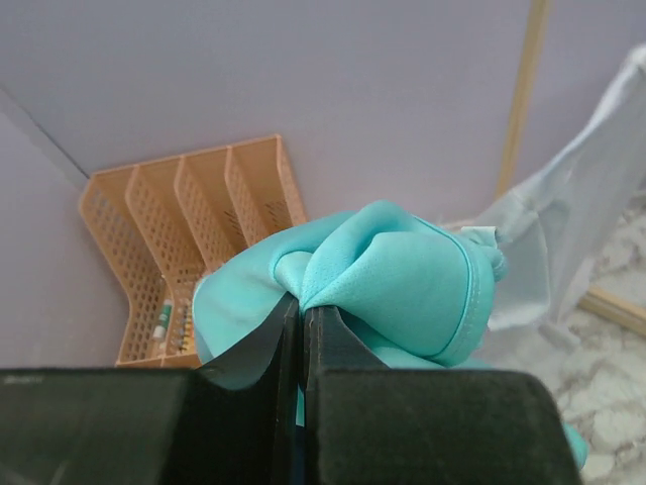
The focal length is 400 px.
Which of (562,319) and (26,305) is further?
(562,319)

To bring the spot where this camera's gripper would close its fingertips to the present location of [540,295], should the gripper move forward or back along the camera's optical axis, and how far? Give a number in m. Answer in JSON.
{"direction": "forward", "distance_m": 0.229}

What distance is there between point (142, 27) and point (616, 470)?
2.717 feet

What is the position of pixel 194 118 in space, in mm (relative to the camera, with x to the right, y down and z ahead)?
(-203, -197, 603)

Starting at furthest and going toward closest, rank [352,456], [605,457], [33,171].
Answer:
[33,171] → [605,457] → [352,456]

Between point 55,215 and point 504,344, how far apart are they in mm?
727

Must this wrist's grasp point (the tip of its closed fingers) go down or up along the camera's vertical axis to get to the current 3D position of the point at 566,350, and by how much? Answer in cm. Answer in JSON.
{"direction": "down", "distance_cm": 13.9}

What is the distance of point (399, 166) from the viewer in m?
0.694

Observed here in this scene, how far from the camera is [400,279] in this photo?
0.423ft

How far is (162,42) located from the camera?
20.27 inches

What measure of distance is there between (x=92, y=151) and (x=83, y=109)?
7.6 centimetres

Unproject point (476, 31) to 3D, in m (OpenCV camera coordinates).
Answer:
(0.202, -0.290, 0.527)

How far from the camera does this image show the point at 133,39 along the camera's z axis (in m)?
0.509

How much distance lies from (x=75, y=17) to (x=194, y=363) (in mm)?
501

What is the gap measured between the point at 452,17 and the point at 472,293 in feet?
1.657

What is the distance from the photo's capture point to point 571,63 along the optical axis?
0.564m

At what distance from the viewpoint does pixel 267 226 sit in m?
0.768

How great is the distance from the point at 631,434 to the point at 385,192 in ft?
1.673

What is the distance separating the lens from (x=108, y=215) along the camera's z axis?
67.0cm

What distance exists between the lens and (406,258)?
13.1cm

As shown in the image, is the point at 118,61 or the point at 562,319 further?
the point at 562,319

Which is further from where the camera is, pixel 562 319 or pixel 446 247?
pixel 562 319

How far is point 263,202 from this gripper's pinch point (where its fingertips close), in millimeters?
596

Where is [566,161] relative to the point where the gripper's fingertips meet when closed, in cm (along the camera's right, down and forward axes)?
(18.8, -8.4, 14.7)

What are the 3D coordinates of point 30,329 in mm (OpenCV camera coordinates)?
(-393, 109, 520)

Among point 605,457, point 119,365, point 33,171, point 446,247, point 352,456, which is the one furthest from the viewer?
point 119,365

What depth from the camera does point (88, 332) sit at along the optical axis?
0.623m
